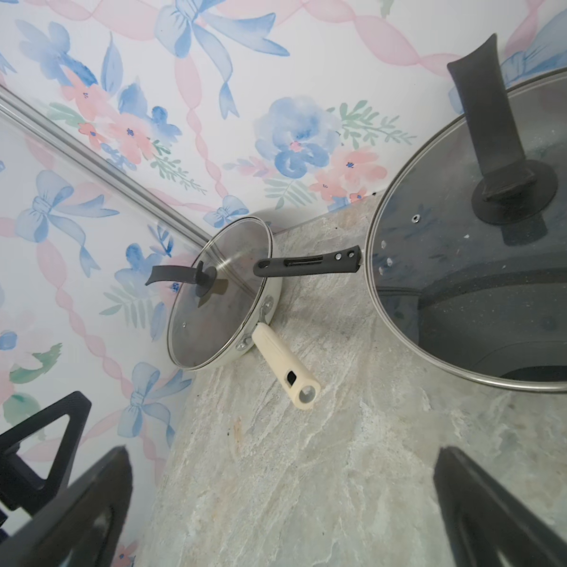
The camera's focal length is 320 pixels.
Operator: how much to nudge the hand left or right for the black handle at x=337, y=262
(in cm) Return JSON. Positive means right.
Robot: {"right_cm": 6}
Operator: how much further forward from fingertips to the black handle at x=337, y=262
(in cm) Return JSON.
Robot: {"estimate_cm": 33}
